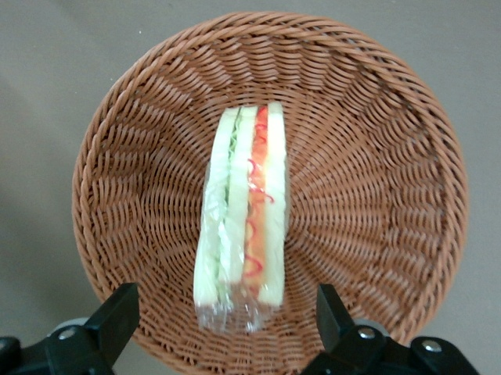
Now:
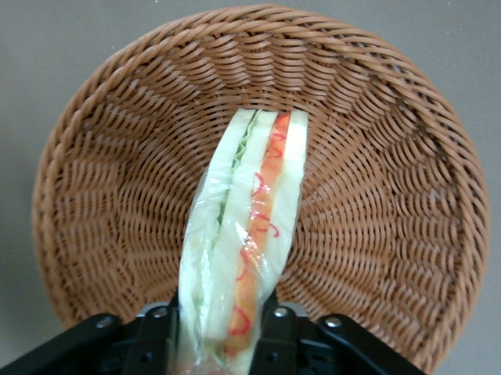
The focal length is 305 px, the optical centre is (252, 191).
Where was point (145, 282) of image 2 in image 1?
[179, 275]
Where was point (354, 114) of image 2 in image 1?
[328, 89]
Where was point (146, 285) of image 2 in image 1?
[180, 277]
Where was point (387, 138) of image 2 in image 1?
[359, 102]
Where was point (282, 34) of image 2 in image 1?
[250, 34]
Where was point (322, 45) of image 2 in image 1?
[284, 36]
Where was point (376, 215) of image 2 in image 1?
[367, 172]
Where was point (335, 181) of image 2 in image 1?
[325, 151]
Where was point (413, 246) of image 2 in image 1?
[405, 191]
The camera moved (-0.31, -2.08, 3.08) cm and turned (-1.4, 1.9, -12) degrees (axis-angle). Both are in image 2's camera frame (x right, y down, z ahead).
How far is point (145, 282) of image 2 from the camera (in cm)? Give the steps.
Same point in image 1: (179, 275)
Lens distortion: small
Corrected for the turn = (179, 275) rotated by (1.4, -1.9, 12) degrees = (154, 250)
Disparity in y = 250 − 282 = -32 px
Pixels from centre = 250 − 191 = 59 px
Depth = (focal length × move down − pixels from centre × move ahead) / disparity = (305 × (-2.08) − 59 × 3.08) / (-32) = (-634.4 − 181.72) / (-32) = -816.12 / (-32) = 25.5 cm
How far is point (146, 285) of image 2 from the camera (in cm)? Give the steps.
Same point in image 1: (180, 277)
Lens distortion: small
Corrected for the turn = (180, 277) rotated by (1.4, -1.9, 12) degrees = (154, 252)
Disparity in y = 252 − 285 = -33 px
Pixels from centre = 252 − 191 = 61 px
Depth = (focal length × move down − pixels from centre × move ahead) / disparity = (305 × (-2.08) − 61 × 3.08) / (-33) = (-634.4 − 187.88) / (-33) = -822.28 / (-33) = 24.9 cm
